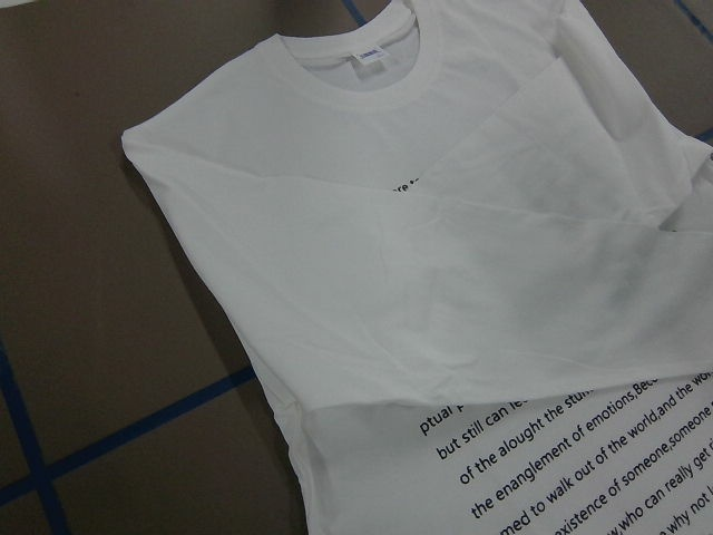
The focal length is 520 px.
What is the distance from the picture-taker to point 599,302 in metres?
0.44

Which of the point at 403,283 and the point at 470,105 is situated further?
the point at 470,105

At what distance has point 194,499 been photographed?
339 millimetres

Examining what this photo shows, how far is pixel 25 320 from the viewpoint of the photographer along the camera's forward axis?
36.3 cm

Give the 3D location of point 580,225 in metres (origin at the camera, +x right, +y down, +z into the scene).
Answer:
(0.204, -0.041, 0.473)

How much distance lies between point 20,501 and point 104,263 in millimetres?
165

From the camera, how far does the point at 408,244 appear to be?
0.44 meters

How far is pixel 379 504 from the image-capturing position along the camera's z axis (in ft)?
1.17

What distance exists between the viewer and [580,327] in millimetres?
433

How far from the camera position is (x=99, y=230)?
1.302ft

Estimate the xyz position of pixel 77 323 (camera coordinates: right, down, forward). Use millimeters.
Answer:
(-199, 38, 368)

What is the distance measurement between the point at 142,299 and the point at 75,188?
0.355 ft

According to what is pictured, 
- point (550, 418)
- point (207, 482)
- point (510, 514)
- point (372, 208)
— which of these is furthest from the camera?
point (372, 208)

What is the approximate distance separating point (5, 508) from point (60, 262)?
0.17m

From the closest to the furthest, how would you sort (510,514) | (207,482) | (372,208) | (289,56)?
1. (207,482)
2. (510,514)
3. (372,208)
4. (289,56)

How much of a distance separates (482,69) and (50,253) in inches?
16.95

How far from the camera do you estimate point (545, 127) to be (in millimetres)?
514

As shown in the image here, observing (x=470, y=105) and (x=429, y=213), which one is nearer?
(x=429, y=213)

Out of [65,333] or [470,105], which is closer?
[65,333]

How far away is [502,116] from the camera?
51.1 centimetres

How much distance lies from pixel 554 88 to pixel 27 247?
50.5 centimetres

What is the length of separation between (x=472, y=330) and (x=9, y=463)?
1.100 feet

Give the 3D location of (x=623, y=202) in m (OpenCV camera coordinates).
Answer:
(0.254, -0.065, 0.494)
